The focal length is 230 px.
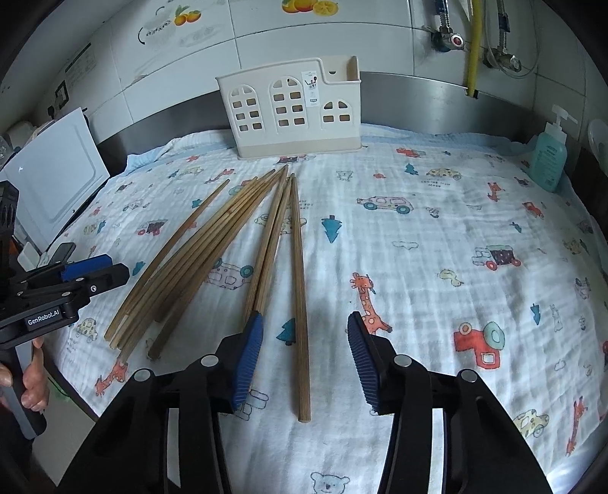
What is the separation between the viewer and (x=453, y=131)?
346 mm

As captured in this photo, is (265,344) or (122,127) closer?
(265,344)

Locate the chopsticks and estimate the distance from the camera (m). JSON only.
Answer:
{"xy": [212, 243], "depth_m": 0.203}

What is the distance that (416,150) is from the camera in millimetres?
301

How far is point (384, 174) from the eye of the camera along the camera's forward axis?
0.255m

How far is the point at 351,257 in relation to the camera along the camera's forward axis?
0.581 feet

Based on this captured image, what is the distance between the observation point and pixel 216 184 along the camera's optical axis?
0.944 feet

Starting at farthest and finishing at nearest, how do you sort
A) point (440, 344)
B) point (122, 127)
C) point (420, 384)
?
point (122, 127) → point (440, 344) → point (420, 384)

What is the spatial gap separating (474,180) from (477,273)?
16.6 centimetres

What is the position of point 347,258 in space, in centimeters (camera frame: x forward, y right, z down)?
(17.8, 3.4, 0.0)

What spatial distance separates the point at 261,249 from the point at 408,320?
12.3 centimetres

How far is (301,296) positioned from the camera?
0.155 metres

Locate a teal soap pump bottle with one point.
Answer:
(549, 161)

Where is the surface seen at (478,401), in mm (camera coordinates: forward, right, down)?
(48, 56, 45)

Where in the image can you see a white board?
(53, 178)

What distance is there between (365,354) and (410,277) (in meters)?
0.095

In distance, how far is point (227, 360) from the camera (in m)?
0.078

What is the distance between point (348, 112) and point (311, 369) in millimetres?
301

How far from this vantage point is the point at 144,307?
0.164 metres

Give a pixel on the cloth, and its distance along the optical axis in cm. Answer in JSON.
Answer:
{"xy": [437, 266], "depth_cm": 16.1}

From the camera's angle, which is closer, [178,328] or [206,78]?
[178,328]
